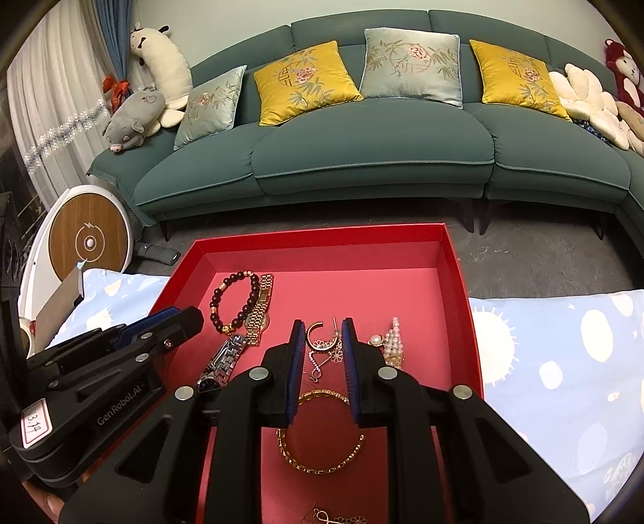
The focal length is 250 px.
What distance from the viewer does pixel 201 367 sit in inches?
7.11

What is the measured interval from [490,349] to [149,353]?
208mm

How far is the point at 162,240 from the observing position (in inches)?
46.62

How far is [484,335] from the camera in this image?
15.0 centimetres

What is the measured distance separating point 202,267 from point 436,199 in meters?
0.935

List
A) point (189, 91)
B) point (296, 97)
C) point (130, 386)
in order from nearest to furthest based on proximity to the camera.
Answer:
point (130, 386)
point (296, 97)
point (189, 91)

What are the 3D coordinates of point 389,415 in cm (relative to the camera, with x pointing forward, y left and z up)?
(6.3, -2.0, -4.6)

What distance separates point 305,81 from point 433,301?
0.983 meters

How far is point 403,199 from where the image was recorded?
95.6 centimetres

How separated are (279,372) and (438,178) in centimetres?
64.8

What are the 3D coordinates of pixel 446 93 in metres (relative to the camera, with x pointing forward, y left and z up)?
(0.683, -0.462, 0.625)

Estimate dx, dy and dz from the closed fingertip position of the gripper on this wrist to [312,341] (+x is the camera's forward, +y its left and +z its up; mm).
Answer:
(54, 9, -25)

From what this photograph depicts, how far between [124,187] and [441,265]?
130.1 centimetres

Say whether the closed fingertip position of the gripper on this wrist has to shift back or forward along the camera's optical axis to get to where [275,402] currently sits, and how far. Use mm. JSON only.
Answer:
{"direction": "back", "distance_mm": 62}

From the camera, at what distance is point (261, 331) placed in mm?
196

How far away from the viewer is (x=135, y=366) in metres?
0.072

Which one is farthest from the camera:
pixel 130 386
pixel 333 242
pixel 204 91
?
pixel 204 91

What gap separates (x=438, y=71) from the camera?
649mm

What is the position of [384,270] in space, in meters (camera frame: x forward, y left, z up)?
(0.217, -0.056, -0.008)

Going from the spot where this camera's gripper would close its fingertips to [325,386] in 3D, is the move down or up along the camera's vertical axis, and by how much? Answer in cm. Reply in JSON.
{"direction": "down", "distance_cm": 4.9}

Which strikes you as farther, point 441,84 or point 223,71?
point 223,71

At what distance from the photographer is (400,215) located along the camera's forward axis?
893mm

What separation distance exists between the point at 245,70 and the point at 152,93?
0.538m

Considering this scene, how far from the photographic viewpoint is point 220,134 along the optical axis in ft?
2.946

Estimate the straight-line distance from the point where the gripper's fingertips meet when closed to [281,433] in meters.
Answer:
0.080

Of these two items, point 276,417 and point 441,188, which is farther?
point 441,188

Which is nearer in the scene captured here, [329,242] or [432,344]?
[432,344]
